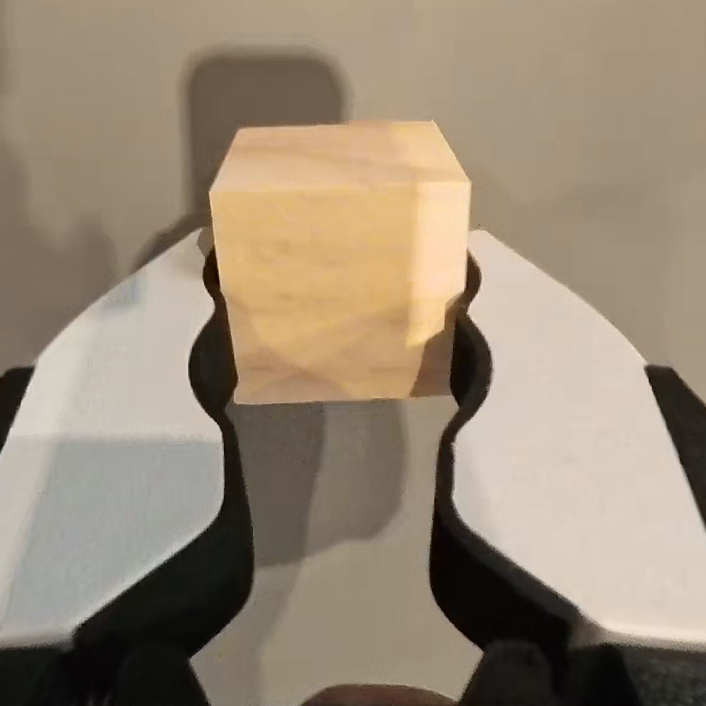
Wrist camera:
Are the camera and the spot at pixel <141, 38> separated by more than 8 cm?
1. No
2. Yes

2

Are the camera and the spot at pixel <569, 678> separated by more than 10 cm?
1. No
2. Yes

1

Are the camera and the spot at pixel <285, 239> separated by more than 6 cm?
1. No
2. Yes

2

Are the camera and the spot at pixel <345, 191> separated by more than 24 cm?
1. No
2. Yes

1

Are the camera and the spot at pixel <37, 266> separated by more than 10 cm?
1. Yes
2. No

1

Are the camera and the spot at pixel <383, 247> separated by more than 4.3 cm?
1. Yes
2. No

1

